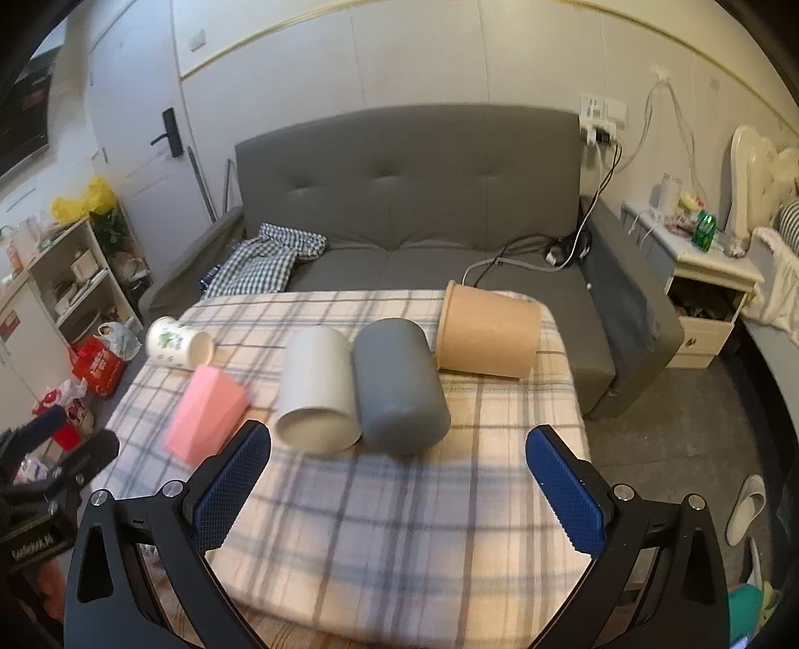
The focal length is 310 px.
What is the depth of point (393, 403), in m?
0.22
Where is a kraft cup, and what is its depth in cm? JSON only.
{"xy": [489, 332], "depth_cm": 25.3}
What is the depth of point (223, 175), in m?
1.02
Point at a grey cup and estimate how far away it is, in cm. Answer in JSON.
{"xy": [403, 413], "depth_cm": 21.3}
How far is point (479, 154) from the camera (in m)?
0.74
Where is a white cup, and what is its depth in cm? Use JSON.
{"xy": [179, 345], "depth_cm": 31.4}
